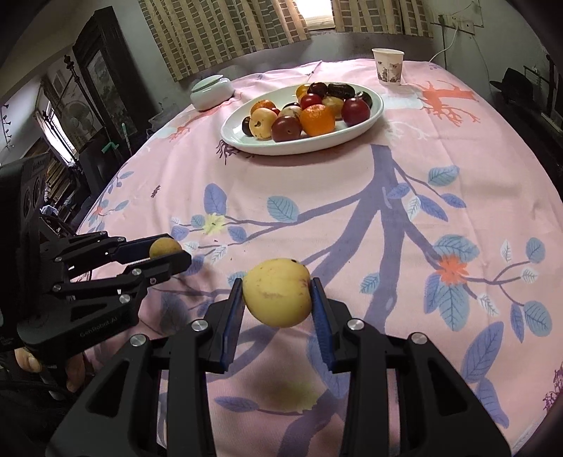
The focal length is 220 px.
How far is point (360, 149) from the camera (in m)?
0.232
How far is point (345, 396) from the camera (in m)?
0.098
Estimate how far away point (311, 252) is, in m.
0.174
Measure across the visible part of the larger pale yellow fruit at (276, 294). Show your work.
Physical size ≈ 3.9 cm
Endpoints: (275, 258), (278, 328)
Size in pixels = √((278 - 275)² + (328 - 258)²) = 70 px
